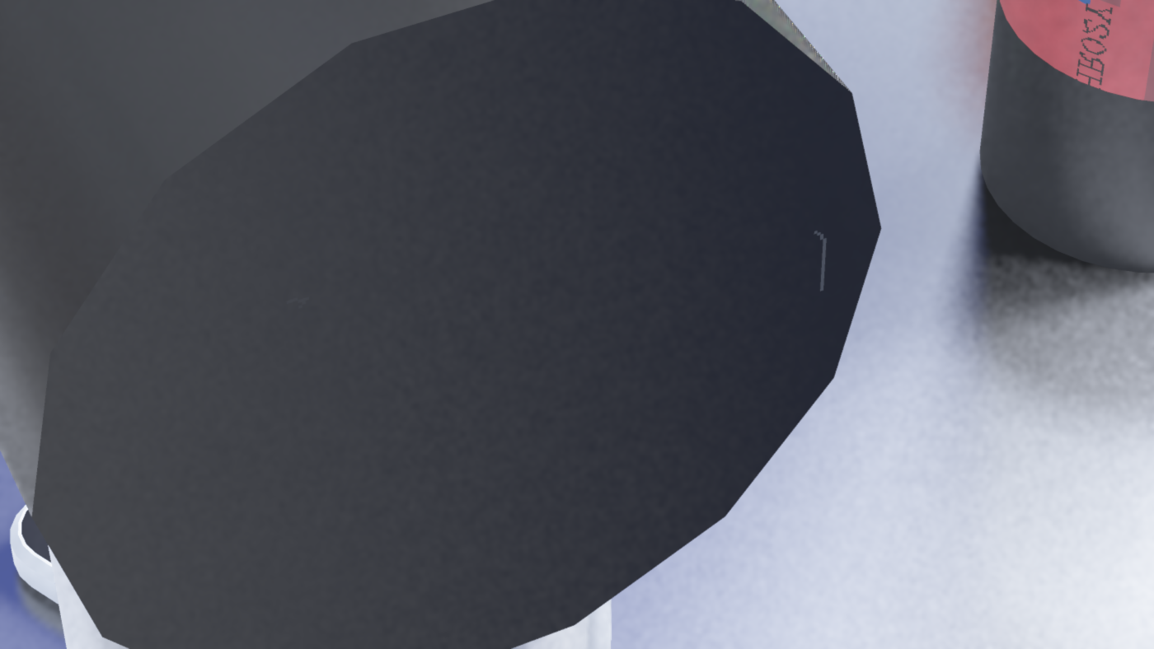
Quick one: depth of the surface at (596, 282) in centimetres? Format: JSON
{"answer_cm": 28.2}
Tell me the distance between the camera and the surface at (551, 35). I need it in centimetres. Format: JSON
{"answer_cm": 26.0}
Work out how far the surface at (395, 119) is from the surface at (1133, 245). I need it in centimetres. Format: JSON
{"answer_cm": 32.7}
